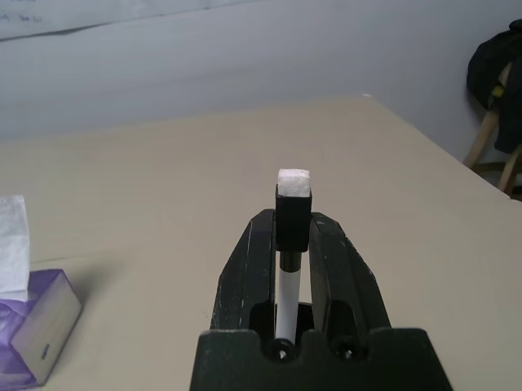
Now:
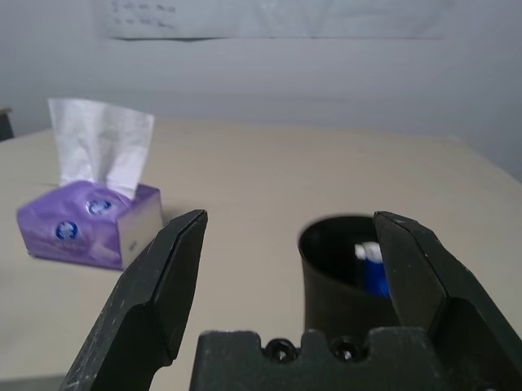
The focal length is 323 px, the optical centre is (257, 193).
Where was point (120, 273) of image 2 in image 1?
[37, 390]
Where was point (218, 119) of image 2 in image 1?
[127, 115]
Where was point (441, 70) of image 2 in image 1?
[340, 22]
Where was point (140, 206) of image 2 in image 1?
[40, 303]
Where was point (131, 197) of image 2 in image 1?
[25, 299]
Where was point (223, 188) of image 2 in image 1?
[141, 224]
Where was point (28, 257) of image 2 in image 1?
out of view
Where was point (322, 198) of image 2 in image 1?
[248, 209]
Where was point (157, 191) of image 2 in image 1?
[60, 271]
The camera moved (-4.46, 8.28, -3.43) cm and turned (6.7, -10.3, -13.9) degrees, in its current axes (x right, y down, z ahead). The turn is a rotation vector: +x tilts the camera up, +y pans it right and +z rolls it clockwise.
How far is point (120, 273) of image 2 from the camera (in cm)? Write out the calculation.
In image 1: (37, 390)
Lens distortion: small
Without the rotation = (37, 390) rotated by (-6.7, 10.3, 13.9) degrees = (60, 368)
Disparity in y = 368 − 273 = 95 px
Pixels from centre = 368 − 193 = 175 px
Depth = (focal length × move down − pixels from centre × move ahead) ÷ disparity = (323 × 8.28 − 175 × (-3.43)) ÷ 95 = (2674.44 − (-600.25)) ÷ 95 = 3274.69 ÷ 95 = 34.5 cm
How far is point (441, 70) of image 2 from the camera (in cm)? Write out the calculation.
In image 1: (340, 22)
Lens distortion: small
Without the rotation = (340, 22) rotated by (-6.7, 10.3, 13.9) degrees = (435, 89)
Disparity in y = 89 − 70 = 19 px
Pixels from centre = 89 − 193 = -104 px
Depth = (focal length × move down − pixels from centre × move ahead) ÷ disparity = (323 × 8.28 − (-104) × (-3.43)) ÷ 19 = (2674.44 − 356.72) ÷ 19 = 2317.72 ÷ 19 = 122.0 cm
